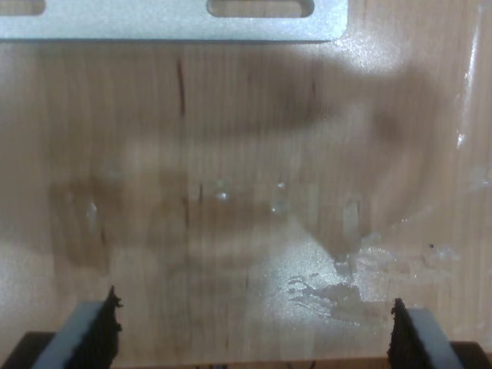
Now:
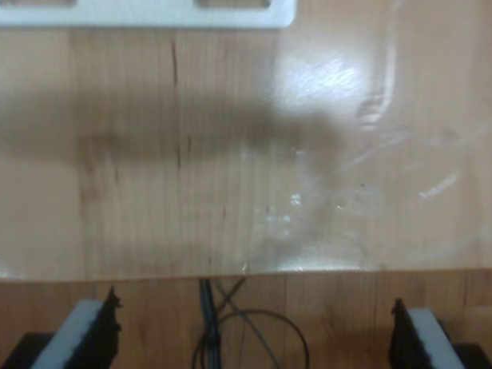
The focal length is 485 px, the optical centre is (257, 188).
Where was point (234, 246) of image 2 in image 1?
[259, 325]
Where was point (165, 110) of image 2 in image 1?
[169, 150]
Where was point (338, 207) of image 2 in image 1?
[397, 275]
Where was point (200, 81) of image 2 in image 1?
[216, 110]
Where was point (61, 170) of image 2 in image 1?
[29, 230]
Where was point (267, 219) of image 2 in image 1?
[304, 291]
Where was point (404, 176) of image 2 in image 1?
[487, 234]
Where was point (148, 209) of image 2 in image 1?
[145, 279]
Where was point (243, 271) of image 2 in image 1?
[270, 358]
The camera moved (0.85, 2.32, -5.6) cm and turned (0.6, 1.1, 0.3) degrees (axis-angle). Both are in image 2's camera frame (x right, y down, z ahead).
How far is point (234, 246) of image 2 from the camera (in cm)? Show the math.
Match in image 1: (259, 325)
Lens distortion: small
Corrected for the turn = (259, 325) rotated by (-0.6, -1.1, -0.3) degrees = (250, 331)
Disparity in y = 331 - 246 = 85 px
Pixels from centre = 331 - 188 = 143 px
Depth = (focal length * move down - pixels from centre * move ahead) / disparity = (485 * 2.32 - 143 * (-5.6)) / 85 = (1125.2 - (-800.8)) / 85 = 1926 / 85 = 22.7 cm
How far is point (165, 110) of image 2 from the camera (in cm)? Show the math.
Match in image 1: (169, 150)
Lens distortion: small
Corrected for the turn = (169, 150) rotated by (-0.6, -1.1, -0.3) degrees = (159, 155)
Disparity in y = 155 - 110 = 45 px
Pixels from centre = 155 - 188 = -33 px
Depth = (focal length * move down - pixels from centre * move ahead) / disparity = (485 * 2.32 - (-33) * (-5.6)) / 45 = (1125.2 - 184.8) / 45 = 940.4 / 45 = 20.9 cm
